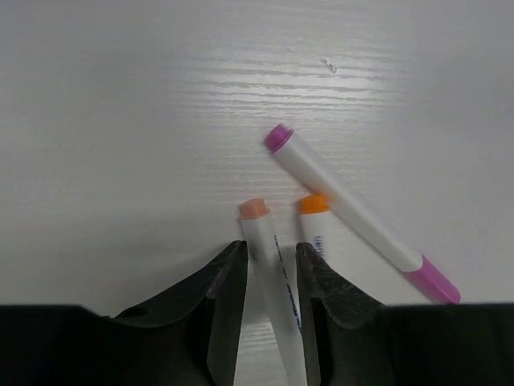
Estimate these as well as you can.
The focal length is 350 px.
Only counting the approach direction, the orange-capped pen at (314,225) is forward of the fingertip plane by 0.9 cm.
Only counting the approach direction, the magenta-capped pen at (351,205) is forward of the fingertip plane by 1.6 cm.
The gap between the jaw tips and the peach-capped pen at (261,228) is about 1.1 cm.
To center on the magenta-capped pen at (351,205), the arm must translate right.
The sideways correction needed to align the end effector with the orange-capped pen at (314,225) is 2.0 cm to the right.
